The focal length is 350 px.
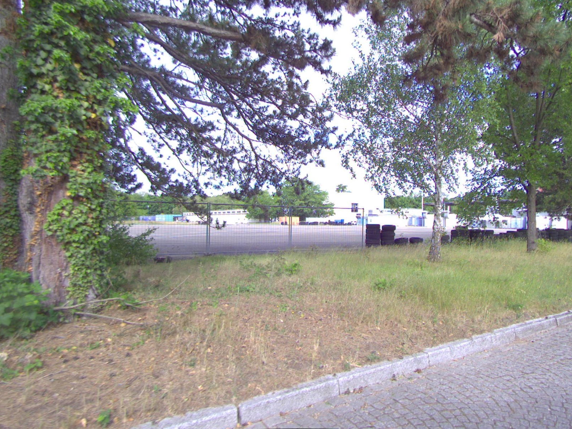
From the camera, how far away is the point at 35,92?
3.79m

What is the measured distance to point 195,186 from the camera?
11.4m

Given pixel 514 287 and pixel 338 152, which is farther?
pixel 338 152

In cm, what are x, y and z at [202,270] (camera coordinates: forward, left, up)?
(710, 165, -108)

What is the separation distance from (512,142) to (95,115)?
14.0 metres

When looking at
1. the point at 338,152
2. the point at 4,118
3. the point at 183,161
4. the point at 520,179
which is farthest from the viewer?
the point at 520,179

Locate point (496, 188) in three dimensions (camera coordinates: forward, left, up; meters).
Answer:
(14.36, -8.85, 1.05)

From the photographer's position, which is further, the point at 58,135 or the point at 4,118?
the point at 4,118

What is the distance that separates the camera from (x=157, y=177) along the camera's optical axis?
11.1 meters

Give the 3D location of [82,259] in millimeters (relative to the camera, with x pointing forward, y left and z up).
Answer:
(4033, 2263, -482)

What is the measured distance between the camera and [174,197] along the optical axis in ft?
37.1

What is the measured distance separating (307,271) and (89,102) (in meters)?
5.17

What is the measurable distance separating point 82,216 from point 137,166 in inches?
263

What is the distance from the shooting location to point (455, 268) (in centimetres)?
764

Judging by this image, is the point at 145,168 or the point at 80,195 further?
the point at 145,168

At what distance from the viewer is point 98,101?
3.97 m

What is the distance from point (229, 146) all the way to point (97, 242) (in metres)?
6.66

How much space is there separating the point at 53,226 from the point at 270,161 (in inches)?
302

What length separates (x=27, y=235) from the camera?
3.90 meters

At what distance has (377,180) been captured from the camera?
12576 millimetres

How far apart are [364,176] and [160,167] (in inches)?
280

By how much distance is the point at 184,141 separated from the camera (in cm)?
1226

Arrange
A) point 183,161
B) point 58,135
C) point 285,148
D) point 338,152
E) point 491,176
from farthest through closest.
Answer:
point 491,176
point 285,148
point 338,152
point 183,161
point 58,135
